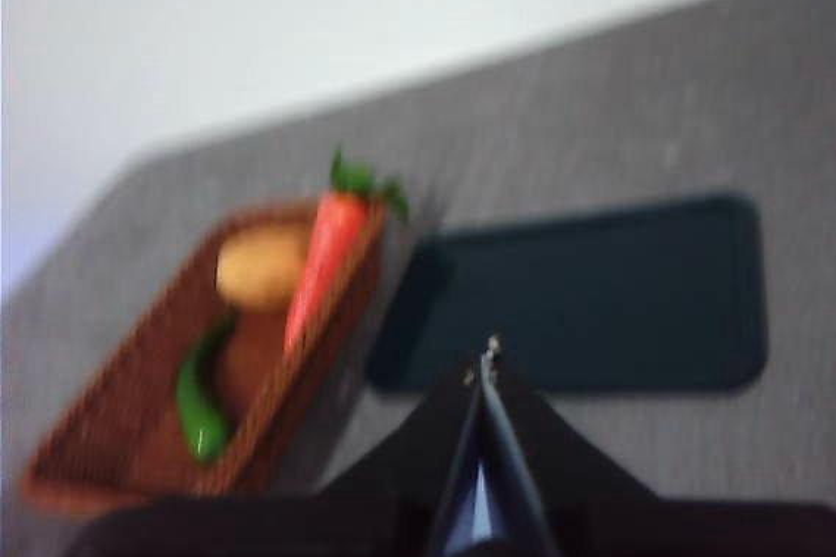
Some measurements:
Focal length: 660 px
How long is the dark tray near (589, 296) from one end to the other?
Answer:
Around 27.1 centimetres
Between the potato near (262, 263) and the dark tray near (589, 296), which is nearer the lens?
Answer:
The dark tray
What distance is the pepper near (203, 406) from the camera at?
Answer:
Around 48.3 centimetres
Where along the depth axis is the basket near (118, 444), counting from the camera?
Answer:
Around 49.7 centimetres
